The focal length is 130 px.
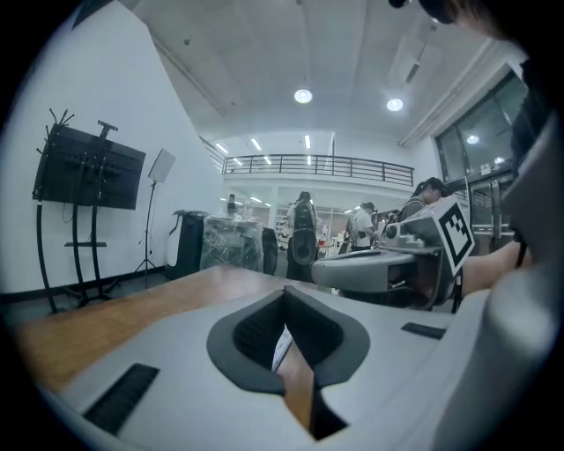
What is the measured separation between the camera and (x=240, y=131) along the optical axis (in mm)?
5388

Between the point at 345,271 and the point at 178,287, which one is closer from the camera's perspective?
the point at 345,271

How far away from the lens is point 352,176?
4.361 m

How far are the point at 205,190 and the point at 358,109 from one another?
5.623 m

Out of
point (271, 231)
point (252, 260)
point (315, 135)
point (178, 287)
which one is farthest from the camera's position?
point (315, 135)

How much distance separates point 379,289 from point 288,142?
762.2cm

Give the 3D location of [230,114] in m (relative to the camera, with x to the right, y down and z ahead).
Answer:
(-2.277, -4.670, 4.519)

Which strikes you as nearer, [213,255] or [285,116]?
[213,255]

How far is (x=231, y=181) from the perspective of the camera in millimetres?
4899

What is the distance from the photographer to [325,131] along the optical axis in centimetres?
481.6

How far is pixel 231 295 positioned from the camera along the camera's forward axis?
0.471m

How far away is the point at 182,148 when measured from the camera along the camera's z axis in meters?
1.777

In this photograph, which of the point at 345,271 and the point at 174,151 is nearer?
the point at 345,271

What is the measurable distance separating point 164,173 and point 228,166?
4531mm

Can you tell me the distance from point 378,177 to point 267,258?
16.237 ft

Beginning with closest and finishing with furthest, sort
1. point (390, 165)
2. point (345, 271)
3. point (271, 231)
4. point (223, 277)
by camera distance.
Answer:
point (345, 271) < point (223, 277) < point (271, 231) < point (390, 165)

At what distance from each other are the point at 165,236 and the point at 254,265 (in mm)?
1549

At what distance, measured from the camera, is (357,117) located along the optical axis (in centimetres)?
384.3

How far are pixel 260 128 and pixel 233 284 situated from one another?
21.290 ft

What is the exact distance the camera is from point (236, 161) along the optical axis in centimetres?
538.1

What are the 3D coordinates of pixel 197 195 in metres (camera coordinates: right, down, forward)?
(-1.720, -0.564, 2.370)

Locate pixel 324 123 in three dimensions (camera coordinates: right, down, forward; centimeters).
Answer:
(163.8, -403.1, 447.6)

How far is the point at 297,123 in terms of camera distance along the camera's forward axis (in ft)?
15.409
